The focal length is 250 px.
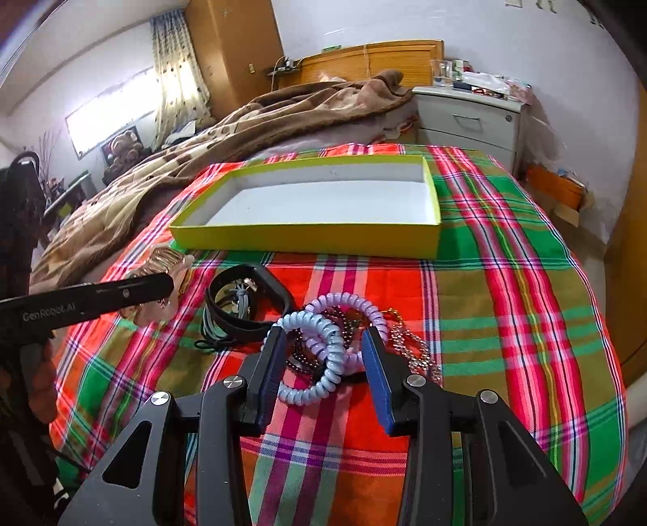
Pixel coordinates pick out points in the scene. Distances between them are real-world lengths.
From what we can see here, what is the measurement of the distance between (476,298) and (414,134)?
905 millimetres

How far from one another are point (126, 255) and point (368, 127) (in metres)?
0.738

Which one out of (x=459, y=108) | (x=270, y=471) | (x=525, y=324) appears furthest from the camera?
(x=459, y=108)

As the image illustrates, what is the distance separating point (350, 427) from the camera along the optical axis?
0.371 ft

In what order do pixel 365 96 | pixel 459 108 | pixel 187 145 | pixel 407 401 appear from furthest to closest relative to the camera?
pixel 187 145 > pixel 365 96 > pixel 459 108 > pixel 407 401

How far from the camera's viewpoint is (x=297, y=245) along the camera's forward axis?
213 millimetres

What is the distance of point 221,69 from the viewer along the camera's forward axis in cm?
143.2

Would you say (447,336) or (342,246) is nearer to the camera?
(447,336)

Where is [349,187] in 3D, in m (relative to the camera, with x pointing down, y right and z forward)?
(-0.102, 0.034, 0.290)

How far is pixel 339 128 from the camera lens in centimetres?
64.1

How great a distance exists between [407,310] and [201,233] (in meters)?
0.209

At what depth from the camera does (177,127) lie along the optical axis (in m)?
1.921

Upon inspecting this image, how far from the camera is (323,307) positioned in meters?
0.155

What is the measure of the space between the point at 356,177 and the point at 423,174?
0.085 m

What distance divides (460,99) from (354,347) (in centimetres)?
88.7

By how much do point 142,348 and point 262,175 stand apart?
27.7cm

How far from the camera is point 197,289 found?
21.1cm

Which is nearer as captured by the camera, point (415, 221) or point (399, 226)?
point (399, 226)

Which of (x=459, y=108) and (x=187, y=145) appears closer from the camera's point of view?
(x=459, y=108)

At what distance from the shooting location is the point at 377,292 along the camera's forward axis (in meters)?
0.174

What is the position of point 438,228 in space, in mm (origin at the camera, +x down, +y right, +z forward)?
(-31, 83, 162)

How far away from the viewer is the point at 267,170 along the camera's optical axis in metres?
0.335

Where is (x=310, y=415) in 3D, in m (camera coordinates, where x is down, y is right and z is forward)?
(0.079, -0.006, 0.121)
